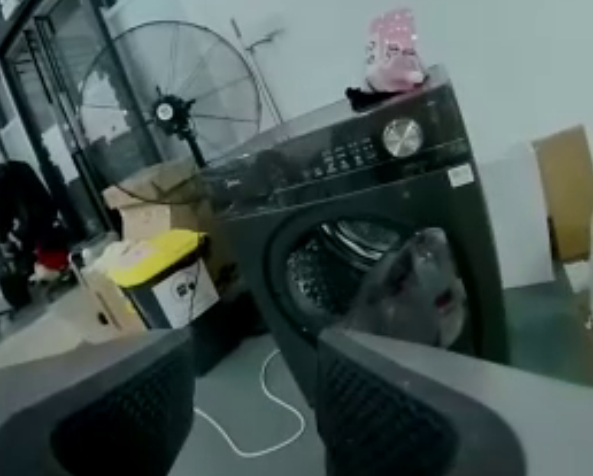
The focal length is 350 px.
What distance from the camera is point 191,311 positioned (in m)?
1.395

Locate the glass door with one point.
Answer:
(421, 295)

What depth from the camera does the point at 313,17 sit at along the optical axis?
117.6 centimetres

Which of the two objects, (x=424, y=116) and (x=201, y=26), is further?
(x=201, y=26)

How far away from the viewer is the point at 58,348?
2066 mm

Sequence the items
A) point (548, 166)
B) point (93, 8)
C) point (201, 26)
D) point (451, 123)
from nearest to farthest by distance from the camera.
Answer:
point (451, 123) < point (548, 166) < point (201, 26) < point (93, 8)

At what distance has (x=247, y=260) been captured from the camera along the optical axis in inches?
35.47

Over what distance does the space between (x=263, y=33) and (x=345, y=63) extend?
0.383 metres

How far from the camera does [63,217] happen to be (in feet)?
10.131

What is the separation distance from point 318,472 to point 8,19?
12.734ft

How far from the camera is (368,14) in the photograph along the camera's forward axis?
1103mm

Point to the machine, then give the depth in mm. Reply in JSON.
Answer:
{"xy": [366, 208], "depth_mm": 676}

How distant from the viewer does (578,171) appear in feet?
3.492

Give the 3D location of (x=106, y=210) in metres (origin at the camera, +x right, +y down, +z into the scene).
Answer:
(-1.622, -0.188, 2.730)

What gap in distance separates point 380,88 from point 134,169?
2.215 meters

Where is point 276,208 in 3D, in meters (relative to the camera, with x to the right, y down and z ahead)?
(-0.043, -0.065, 0.765)

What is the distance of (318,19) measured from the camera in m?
1.176

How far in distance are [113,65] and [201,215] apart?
1247mm

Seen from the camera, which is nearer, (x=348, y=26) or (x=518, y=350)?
(x=518, y=350)
